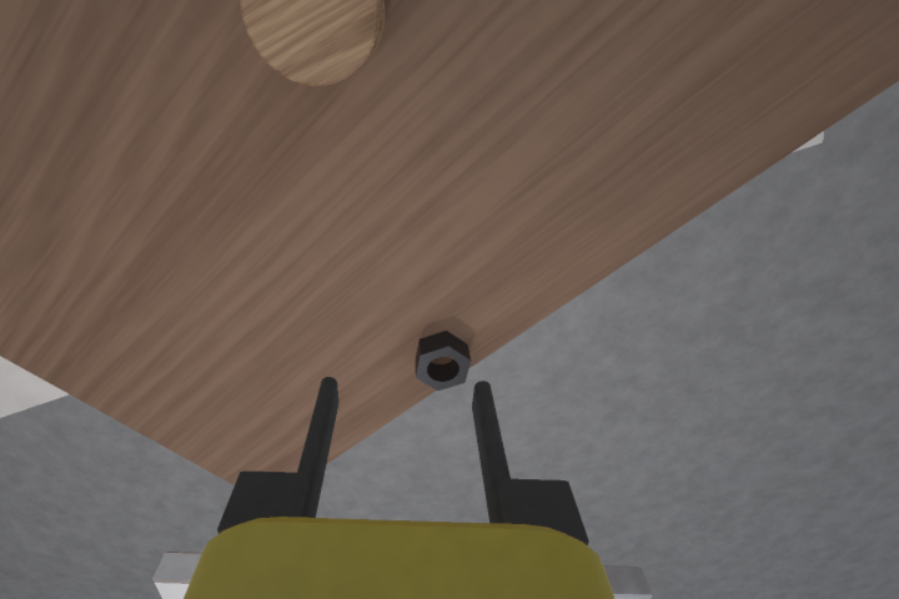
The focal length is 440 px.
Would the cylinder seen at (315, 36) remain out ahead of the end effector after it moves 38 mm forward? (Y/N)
Y
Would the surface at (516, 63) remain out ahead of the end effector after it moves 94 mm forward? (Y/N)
Y
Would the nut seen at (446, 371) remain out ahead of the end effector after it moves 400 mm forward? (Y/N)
N
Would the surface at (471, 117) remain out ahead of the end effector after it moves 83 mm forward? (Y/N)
Y
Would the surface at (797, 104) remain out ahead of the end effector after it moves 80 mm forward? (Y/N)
Y
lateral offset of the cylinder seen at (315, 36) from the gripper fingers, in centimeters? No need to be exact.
left 3 cm
